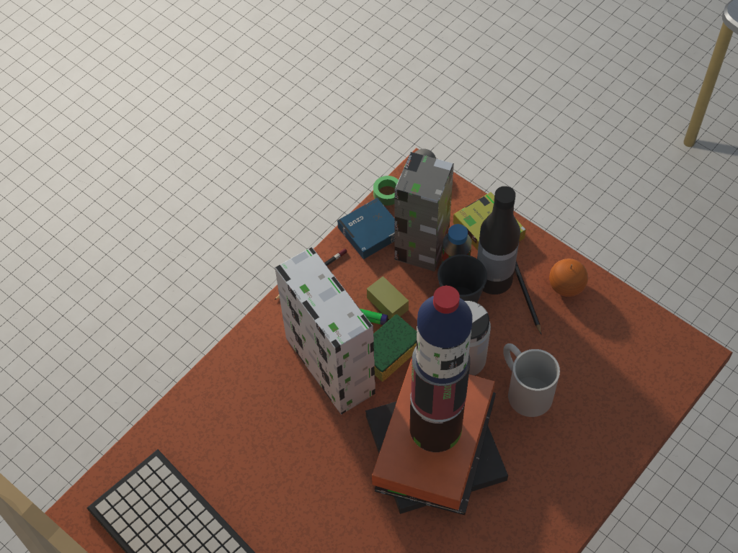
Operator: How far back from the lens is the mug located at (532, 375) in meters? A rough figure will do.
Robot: 1.8
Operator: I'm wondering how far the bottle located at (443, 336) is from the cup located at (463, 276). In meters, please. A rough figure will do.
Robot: 0.5
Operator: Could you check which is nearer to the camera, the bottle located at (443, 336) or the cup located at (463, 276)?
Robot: bottle
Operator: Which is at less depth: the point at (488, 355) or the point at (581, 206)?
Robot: point at (488, 355)
